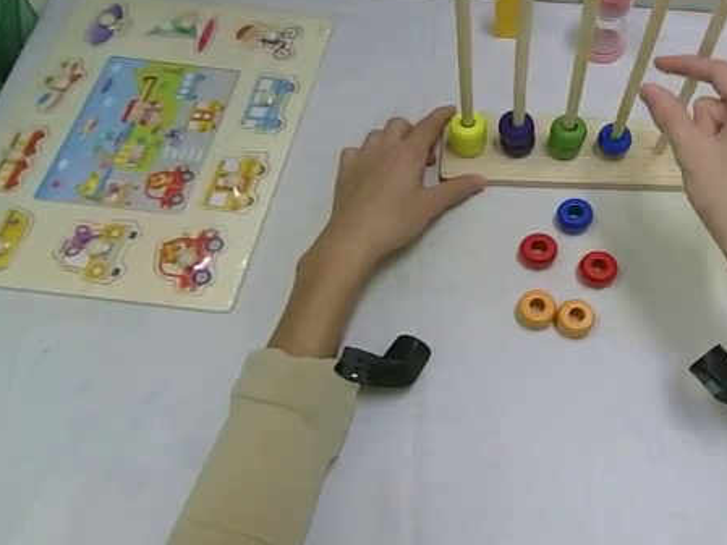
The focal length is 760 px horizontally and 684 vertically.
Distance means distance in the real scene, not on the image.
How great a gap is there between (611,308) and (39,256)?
0.415m

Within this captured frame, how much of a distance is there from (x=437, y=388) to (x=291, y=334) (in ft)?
0.359

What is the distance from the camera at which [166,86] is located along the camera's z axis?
667 millimetres

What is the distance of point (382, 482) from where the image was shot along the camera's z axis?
1.745 feet

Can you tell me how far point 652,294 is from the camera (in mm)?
542

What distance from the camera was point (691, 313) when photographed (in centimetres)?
52.8

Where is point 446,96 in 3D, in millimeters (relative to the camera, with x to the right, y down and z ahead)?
(66, -162, 626)

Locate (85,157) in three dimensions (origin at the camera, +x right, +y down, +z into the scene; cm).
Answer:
(-21.0, -10.2, 64.8)

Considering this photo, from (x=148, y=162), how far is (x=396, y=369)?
0.275m

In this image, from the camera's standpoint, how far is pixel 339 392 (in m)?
0.509

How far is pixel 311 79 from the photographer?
660mm

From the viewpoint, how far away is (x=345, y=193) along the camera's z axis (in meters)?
0.559

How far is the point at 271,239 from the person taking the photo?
0.606 metres

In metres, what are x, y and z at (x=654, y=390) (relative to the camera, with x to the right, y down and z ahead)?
(0.202, 0.095, 0.522)

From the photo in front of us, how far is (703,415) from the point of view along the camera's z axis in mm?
508

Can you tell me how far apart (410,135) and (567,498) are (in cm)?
30.4
